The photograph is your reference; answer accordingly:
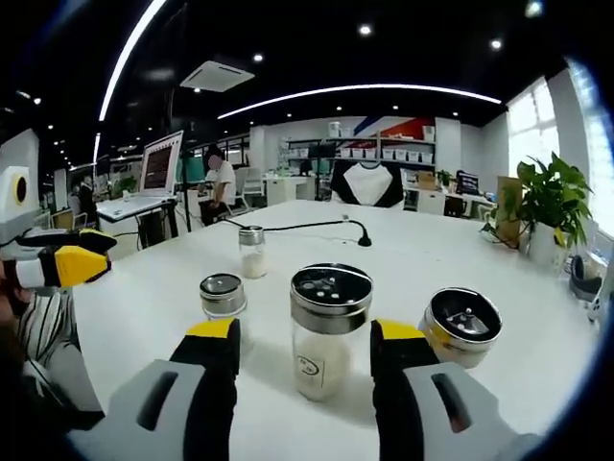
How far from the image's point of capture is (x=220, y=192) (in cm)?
219.0

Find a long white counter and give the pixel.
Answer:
(499, 279)

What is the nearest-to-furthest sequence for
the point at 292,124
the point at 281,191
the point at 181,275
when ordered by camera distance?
1. the point at 181,275
2. the point at 281,191
3. the point at 292,124

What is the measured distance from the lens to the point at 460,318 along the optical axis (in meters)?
0.08

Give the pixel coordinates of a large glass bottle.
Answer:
(329, 327)

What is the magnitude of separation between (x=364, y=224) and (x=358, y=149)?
15.501 ft

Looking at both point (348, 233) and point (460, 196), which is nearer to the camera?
point (348, 233)

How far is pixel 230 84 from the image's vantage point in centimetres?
256.5

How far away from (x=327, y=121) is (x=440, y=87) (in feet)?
11.20

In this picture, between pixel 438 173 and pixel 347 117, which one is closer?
pixel 438 173

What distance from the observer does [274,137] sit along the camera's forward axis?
578.2 centimetres

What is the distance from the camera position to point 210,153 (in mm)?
2060

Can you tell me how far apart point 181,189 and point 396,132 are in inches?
192.82

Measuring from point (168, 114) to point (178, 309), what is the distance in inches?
31.49

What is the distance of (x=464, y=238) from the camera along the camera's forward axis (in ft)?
1.76

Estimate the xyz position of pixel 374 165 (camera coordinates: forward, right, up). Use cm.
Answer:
(123.2, 46.1, 42.4)

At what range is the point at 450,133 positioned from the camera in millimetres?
3528

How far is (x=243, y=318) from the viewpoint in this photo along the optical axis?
0.579 feet

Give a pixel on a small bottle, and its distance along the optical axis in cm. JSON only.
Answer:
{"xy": [223, 298], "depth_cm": 16.0}

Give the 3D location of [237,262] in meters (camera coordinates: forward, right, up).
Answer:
(0.413, -0.144, -0.070)

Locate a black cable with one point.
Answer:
(297, 227)
